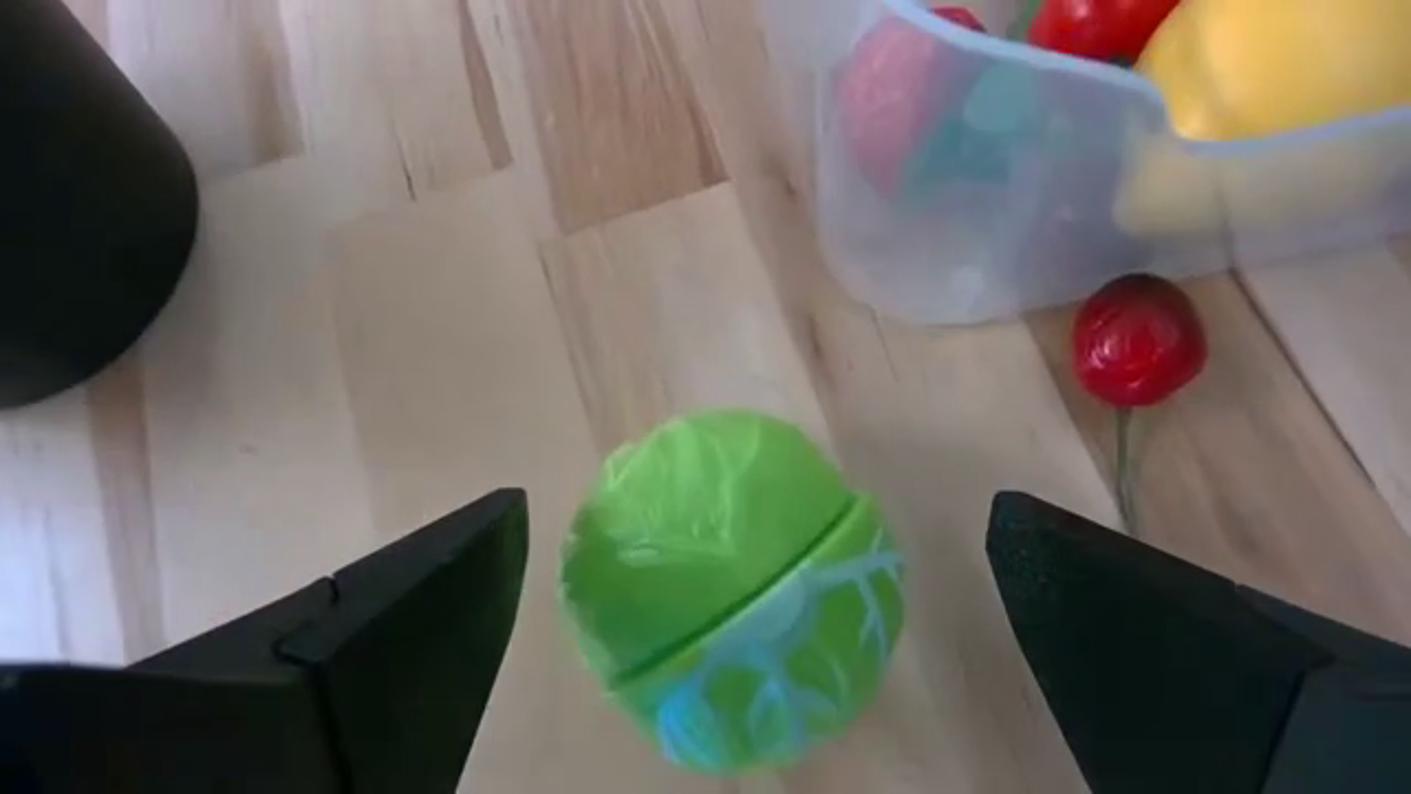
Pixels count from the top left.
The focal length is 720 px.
Input: the green ball broader than 3.3 cm
(yes/no)
Output: yes
Input: Depth-wise, which is further back, the green ball or the black pot?
Output: the black pot
